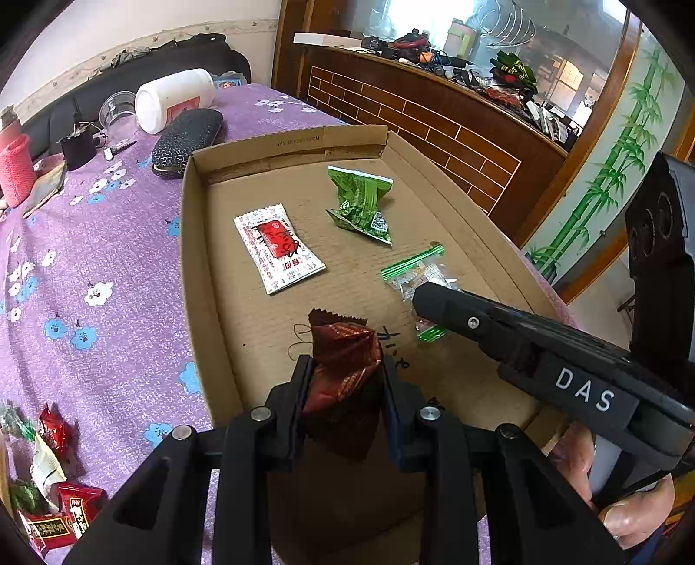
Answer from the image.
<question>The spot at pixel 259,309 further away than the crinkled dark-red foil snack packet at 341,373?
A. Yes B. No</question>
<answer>A</answer>
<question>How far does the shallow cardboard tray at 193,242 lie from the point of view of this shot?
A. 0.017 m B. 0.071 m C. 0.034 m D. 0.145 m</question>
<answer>D</answer>
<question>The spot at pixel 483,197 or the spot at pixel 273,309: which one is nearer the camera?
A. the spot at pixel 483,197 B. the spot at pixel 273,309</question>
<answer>B</answer>
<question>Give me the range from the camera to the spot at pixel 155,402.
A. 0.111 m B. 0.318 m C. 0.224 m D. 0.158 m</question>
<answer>A</answer>
